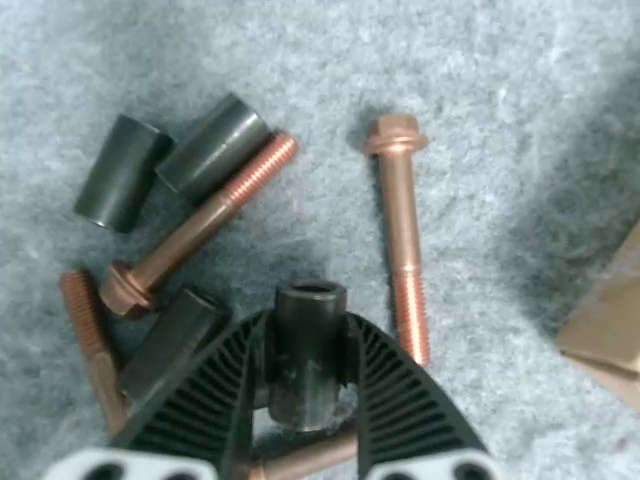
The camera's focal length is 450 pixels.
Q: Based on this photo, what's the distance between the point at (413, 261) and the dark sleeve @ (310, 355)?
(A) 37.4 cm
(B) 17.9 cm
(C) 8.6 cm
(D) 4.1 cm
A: D
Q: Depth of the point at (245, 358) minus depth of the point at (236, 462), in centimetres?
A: 2.1 cm
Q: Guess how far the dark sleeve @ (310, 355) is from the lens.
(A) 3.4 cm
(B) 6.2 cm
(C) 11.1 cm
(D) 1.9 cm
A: C
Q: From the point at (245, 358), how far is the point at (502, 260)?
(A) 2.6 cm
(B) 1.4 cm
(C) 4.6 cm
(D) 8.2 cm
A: D
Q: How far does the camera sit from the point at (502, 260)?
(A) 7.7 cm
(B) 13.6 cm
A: B
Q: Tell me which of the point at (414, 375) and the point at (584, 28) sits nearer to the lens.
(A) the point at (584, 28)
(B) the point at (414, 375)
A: B
